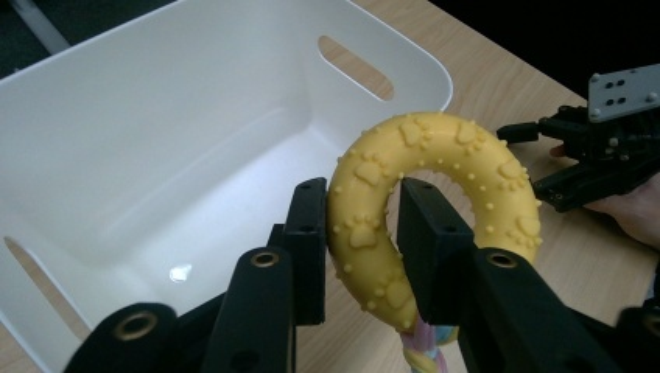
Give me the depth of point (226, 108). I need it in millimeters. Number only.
320
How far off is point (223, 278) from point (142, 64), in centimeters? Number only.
17.4
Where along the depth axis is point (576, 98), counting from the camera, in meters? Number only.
0.451
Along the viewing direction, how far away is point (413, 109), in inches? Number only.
10.4
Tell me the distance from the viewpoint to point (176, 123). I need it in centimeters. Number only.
28.4
